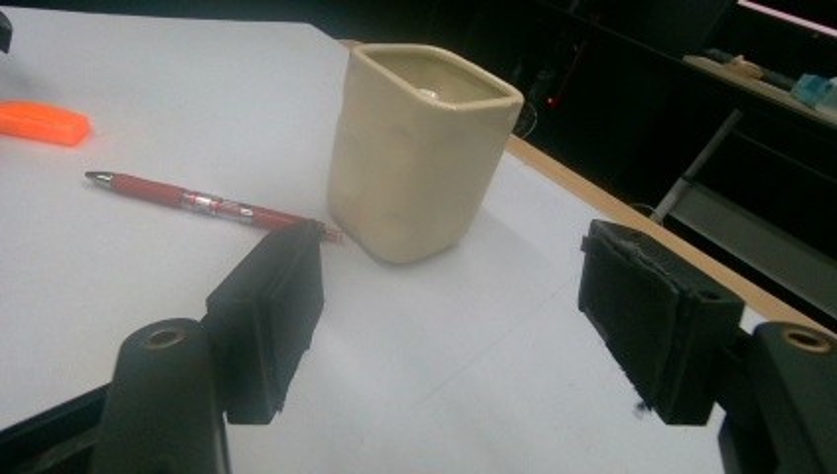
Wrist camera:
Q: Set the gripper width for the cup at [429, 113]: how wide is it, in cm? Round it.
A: 9 centimetres
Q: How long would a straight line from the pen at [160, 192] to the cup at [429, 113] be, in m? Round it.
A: 0.16 metres
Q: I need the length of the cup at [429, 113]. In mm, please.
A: 133 millimetres
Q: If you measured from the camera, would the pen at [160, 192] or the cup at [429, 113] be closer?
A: the cup
